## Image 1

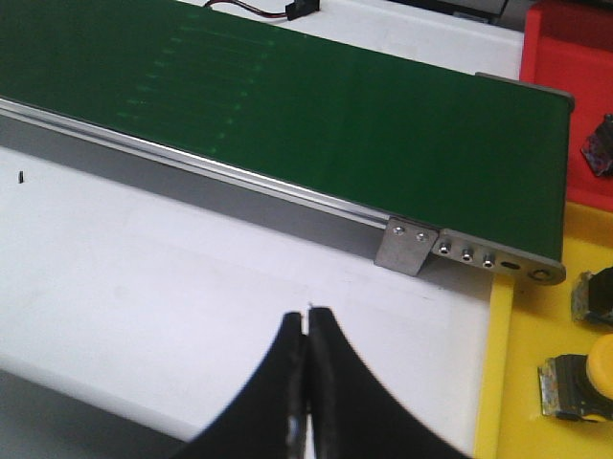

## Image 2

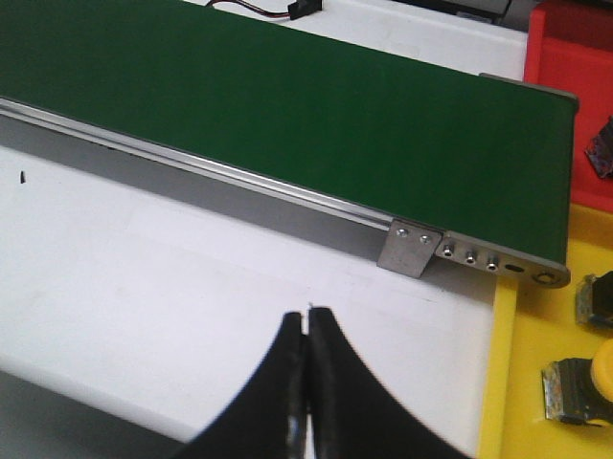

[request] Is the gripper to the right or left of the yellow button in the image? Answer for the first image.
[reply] left
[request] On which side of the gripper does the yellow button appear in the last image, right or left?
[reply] right
